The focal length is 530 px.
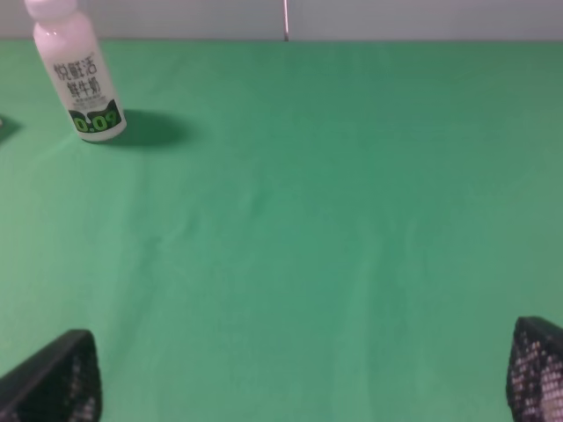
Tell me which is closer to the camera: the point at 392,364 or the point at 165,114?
the point at 392,364

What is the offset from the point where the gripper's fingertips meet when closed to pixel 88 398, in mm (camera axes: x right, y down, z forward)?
(-46, 9, -5)

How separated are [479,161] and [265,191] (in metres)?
0.21

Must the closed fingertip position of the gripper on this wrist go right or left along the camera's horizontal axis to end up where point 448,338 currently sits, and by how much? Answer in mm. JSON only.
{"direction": "right", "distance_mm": 117}

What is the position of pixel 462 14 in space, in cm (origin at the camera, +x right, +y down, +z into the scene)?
(24.0, -26.5, 70.7)

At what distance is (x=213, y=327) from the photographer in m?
0.40

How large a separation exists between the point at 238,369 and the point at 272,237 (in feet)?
0.42

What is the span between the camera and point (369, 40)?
717 mm

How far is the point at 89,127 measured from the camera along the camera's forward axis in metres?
0.55

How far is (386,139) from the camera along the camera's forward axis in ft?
1.83

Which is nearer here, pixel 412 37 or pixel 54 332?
pixel 54 332

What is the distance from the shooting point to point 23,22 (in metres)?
0.77

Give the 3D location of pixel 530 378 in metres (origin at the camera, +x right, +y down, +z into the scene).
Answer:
(0.051, 0.033, 0.110)

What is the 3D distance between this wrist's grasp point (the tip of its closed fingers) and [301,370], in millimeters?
264

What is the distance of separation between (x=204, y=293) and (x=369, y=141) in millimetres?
247

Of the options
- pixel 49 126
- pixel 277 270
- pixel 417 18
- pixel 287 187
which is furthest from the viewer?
pixel 417 18

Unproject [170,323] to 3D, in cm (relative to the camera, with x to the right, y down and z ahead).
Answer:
(-8.3, 8.2, 40.4)

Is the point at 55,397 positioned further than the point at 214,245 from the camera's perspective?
No

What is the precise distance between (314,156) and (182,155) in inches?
5.40

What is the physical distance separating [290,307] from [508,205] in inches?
8.88

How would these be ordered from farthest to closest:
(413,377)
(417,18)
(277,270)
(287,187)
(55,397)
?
1. (417,18)
2. (287,187)
3. (277,270)
4. (413,377)
5. (55,397)

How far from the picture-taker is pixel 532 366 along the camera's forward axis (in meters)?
0.11

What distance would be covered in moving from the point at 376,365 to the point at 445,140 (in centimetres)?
27.7

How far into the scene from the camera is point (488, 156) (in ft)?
1.75

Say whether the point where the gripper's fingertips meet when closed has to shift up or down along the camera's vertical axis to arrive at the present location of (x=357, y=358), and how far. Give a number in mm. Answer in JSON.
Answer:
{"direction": "down", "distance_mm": 70}

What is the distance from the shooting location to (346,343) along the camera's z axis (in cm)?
38.6

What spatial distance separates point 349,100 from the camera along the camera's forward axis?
61.4cm
